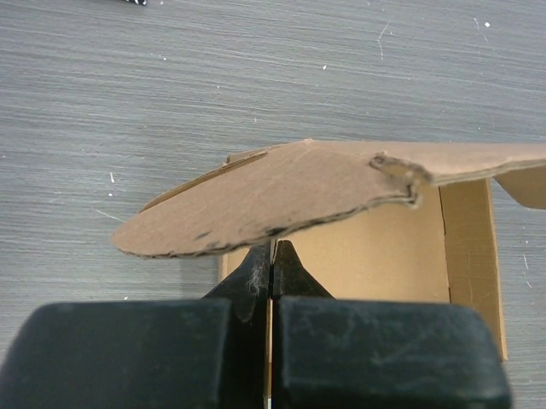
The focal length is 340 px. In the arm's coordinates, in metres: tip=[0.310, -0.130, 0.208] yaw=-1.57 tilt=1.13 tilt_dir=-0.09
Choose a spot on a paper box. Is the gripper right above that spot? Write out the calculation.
Paper box: at (387, 221)
Spot straight below the gripper: (232, 267)
Error right in the picture ≈ 0.167 m
Error up in the picture ≈ 0.053 m
Picture right, in the arm's axes = (cos(yaw), sin(yaw)) = (cos(-1.57), sin(-1.57)) = (0.001, -1.000)
Picture up, in the arm's axes = (-sin(yaw), cos(yaw)) = (1.000, 0.001)
Move = error right · picture right + error up · picture up = 0.167 · (0.001, -1.000) + 0.053 · (1.000, 0.001) = (0.053, -0.167) m
Goal = tip + move = (0.310, -0.130) + (0.053, -0.167) = (0.363, -0.297) m
Length of the move = √(0.053² + (-0.167)²) = 0.175 m
Lined up (within 0.02 m)? 0.175 ≥ 0.02, so no
